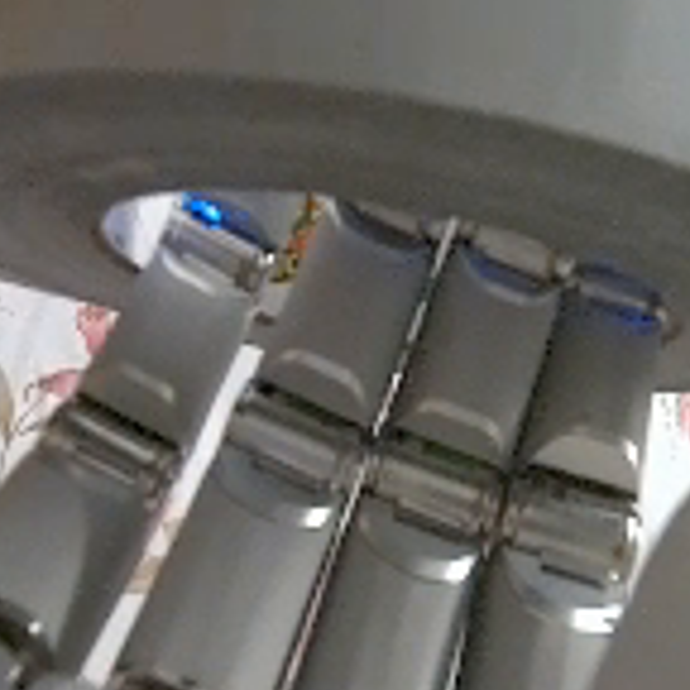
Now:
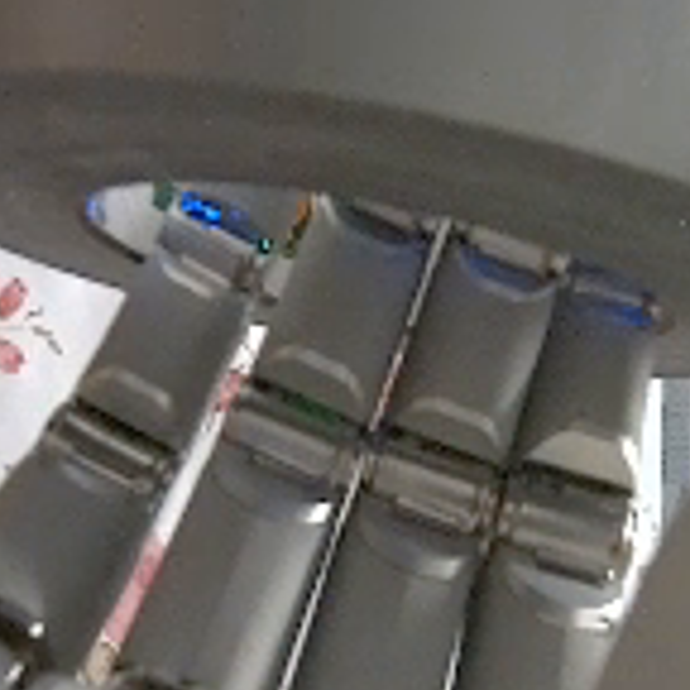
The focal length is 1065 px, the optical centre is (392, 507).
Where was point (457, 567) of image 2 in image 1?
moved
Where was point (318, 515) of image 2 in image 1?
moved
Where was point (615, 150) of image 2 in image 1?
moved
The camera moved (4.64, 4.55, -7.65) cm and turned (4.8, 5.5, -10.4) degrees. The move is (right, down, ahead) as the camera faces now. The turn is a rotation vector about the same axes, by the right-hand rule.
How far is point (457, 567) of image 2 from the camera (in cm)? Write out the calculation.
In image 1: it moved, so can't triangulate
Estimated depth ~ 11.7 cm
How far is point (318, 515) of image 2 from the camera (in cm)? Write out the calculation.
In image 1: it moved, so can't triangulate
Estimated depth ~ 11.6 cm
